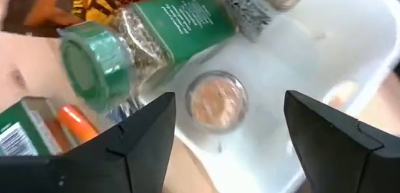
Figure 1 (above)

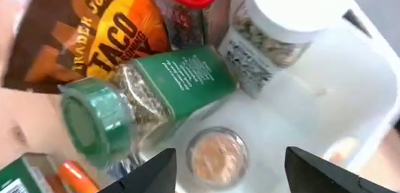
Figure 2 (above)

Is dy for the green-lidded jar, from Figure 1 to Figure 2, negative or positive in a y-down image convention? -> positive
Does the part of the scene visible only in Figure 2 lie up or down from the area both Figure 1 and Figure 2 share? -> up
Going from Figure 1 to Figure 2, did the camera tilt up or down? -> up
